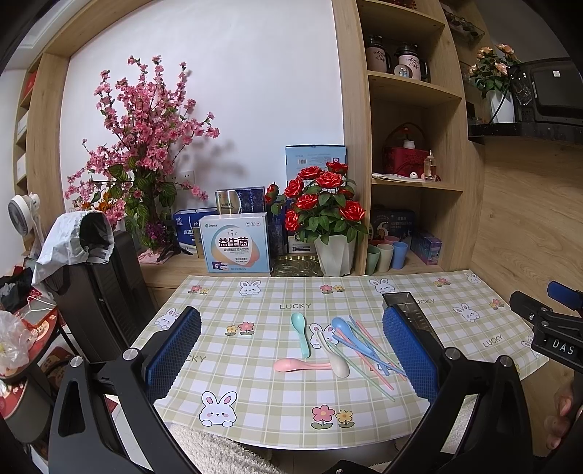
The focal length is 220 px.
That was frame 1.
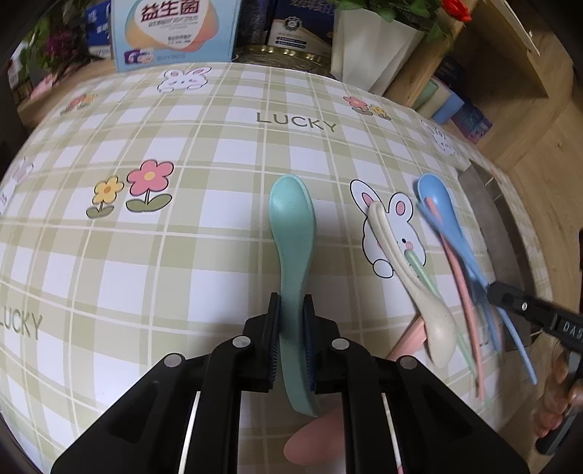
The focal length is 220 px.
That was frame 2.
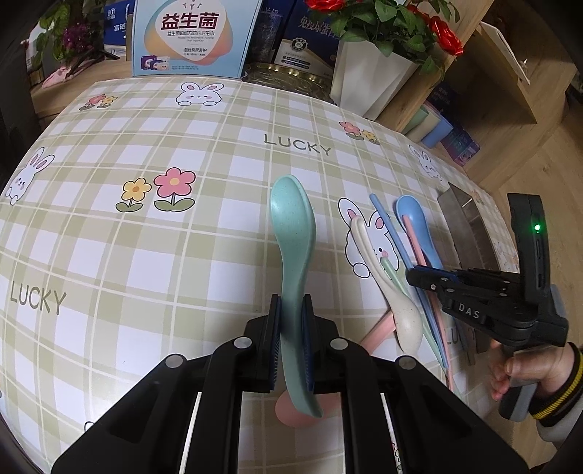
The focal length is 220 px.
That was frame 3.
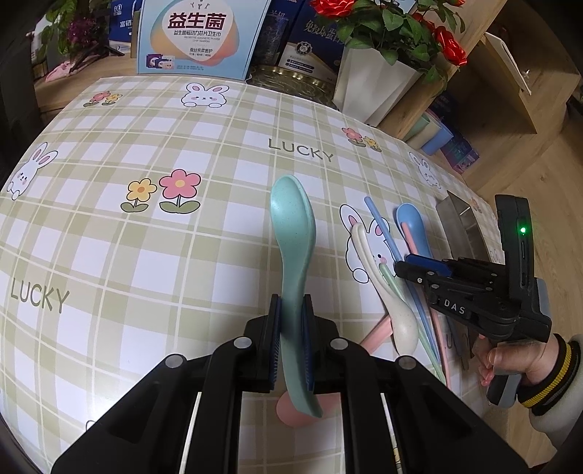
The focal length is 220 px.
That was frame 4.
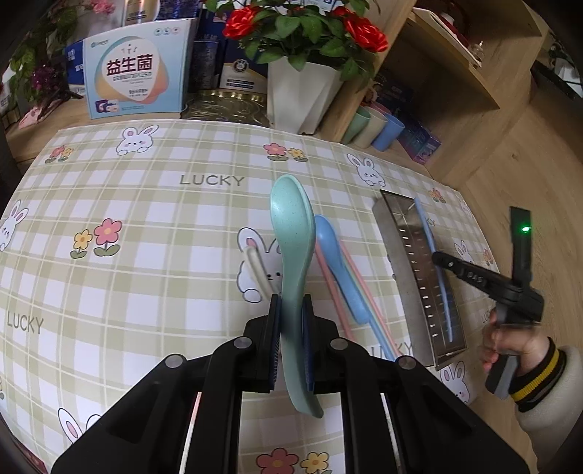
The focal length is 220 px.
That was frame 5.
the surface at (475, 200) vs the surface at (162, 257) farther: surface at (475, 200)
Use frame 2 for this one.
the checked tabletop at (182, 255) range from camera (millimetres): 129
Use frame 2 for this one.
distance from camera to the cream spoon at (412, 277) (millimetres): 160
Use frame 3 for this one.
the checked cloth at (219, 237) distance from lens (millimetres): 178
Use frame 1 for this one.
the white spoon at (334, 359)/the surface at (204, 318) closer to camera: white spoon at (334, 359)
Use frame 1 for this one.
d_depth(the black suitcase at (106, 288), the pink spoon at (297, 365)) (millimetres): 139
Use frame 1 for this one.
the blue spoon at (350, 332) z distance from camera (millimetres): 507
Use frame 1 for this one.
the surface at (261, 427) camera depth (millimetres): 297
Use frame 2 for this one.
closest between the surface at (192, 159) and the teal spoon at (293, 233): teal spoon at (293, 233)
